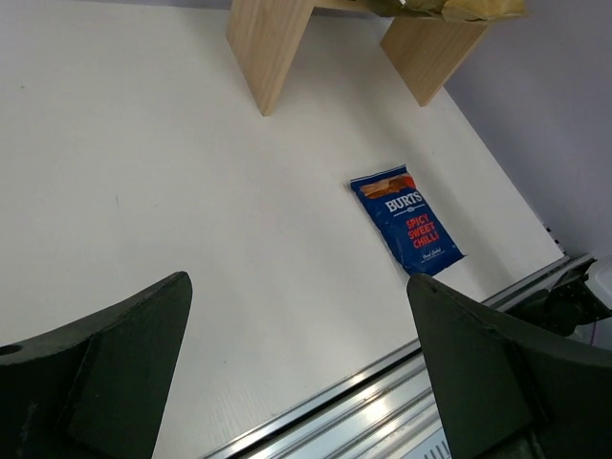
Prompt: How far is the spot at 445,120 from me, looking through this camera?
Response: 82.5 cm

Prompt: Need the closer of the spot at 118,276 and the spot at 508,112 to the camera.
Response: the spot at 118,276

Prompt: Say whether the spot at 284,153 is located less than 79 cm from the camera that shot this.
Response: yes

